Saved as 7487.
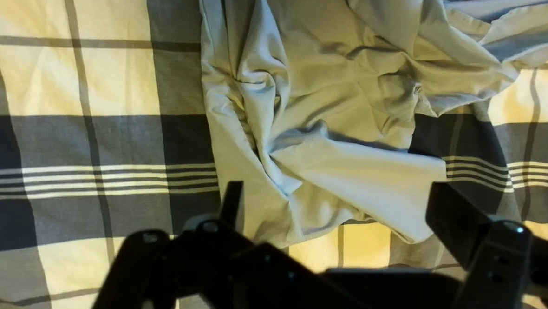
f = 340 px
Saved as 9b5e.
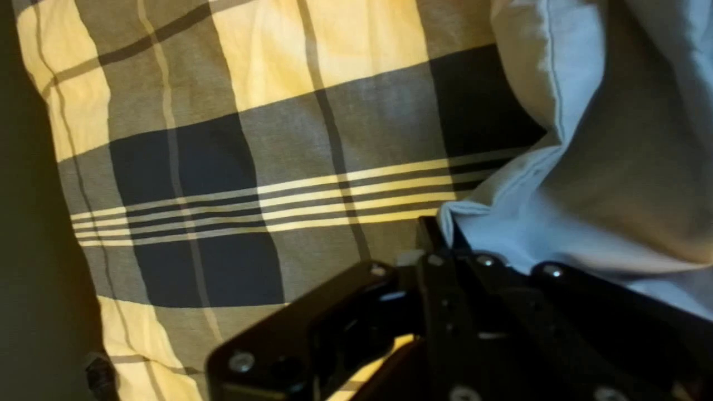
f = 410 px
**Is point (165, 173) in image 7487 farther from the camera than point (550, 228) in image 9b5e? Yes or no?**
yes

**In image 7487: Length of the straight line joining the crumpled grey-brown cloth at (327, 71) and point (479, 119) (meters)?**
about 0.216 m

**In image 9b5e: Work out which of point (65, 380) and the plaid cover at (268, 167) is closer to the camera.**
the plaid cover at (268, 167)

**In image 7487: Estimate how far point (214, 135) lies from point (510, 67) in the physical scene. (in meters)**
about 0.376 m

